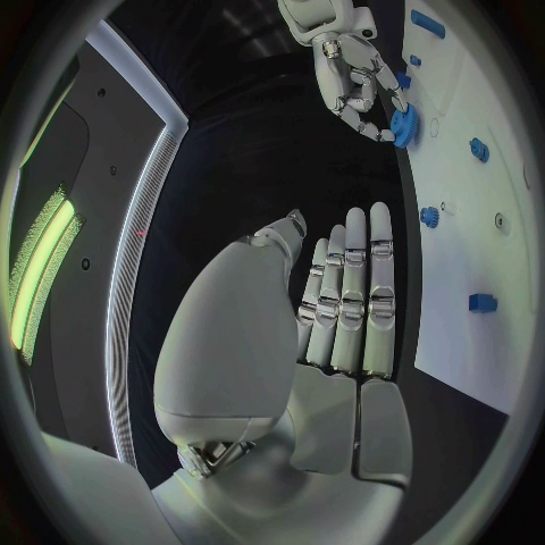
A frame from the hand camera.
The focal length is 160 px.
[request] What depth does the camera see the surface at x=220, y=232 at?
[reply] 80.9 cm
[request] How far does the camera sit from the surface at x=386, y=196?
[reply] 55.9 cm
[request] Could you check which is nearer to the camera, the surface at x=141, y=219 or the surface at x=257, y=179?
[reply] the surface at x=257, y=179
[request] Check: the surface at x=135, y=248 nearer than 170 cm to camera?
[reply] yes
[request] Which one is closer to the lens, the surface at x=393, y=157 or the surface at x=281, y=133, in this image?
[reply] the surface at x=393, y=157
